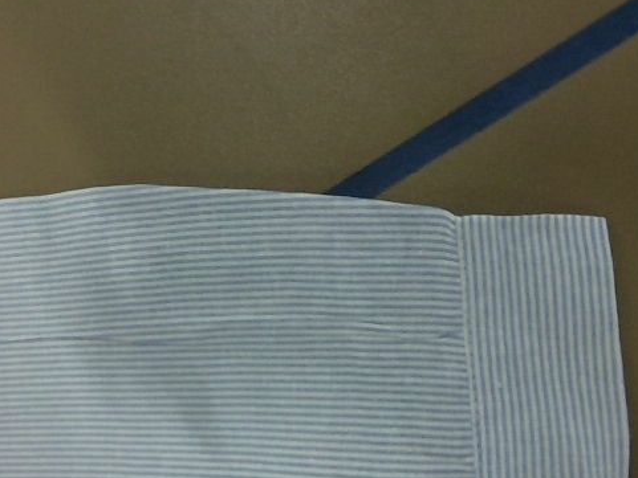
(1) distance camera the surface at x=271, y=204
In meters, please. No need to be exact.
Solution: 0.20
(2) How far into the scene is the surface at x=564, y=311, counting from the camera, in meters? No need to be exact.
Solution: 0.18
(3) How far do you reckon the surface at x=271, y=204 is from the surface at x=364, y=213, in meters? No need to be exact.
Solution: 0.03
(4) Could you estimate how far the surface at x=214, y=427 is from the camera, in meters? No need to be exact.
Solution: 0.20
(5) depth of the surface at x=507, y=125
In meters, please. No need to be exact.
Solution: 0.19
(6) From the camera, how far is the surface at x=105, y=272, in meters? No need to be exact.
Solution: 0.21
